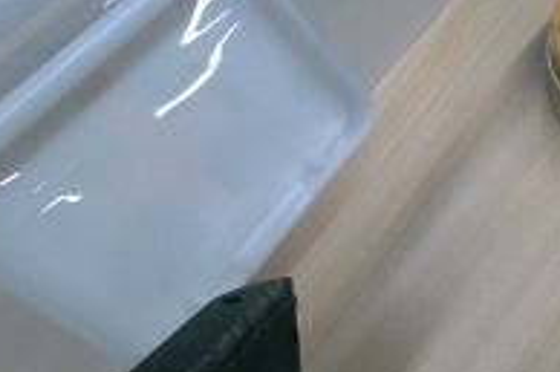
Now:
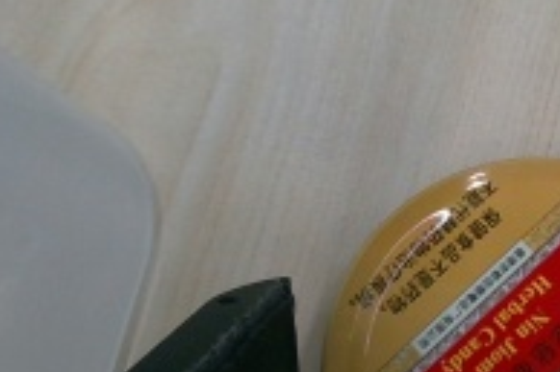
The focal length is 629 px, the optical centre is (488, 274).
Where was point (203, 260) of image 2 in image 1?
[478, 6]
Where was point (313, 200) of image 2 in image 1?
out of view
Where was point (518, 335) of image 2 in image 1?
out of view
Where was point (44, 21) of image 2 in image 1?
out of view
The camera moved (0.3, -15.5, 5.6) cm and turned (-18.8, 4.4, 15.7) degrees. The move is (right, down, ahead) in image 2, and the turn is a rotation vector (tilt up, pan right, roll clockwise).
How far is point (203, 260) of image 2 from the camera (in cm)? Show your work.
Match in image 1: (478, 6)
Lens distortion: small
Without the rotation = (478, 6) rotated by (18.8, -4.4, -15.7) degrees = (299, -267)
Shift in y = -267 - 260 = -527 px
Pixels from centre = -267 - 274 = -541 px
Depth = (focal length * move down - pixels from centre * move ahead) / shift = (629 * (-15.5) - (-541) * 5.6) / (-527) = (-9749.5 - (-3029.6)) / (-527) = -6719.9 / (-527) = 12.8 cm
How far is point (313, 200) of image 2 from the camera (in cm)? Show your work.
Match in image 1: out of view, so can't triangulate
Estimated depth ~ 12.9 cm
